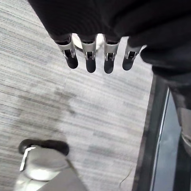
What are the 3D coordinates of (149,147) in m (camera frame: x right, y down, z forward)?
(0.255, 0.241, 0.545)

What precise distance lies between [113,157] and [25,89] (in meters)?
0.494

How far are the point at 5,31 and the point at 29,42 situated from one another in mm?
102

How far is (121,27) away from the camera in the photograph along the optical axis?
64mm

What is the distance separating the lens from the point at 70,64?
163 mm

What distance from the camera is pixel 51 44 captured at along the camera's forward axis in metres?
0.589

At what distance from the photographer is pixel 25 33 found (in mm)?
575

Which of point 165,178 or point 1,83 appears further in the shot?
point 1,83

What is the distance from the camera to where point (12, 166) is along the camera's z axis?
483mm

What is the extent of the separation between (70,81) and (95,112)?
0.189 metres

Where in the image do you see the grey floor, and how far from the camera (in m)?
(33, 79), 0.548 m

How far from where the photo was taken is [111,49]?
0.463 ft

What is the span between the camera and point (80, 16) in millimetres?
71

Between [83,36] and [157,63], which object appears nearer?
[157,63]

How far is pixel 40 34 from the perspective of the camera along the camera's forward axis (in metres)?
0.587

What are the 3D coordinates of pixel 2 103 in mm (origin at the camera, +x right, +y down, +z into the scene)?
(-365, 33, 510)

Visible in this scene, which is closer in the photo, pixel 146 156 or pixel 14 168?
pixel 14 168

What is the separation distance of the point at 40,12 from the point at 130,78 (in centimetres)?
62.2
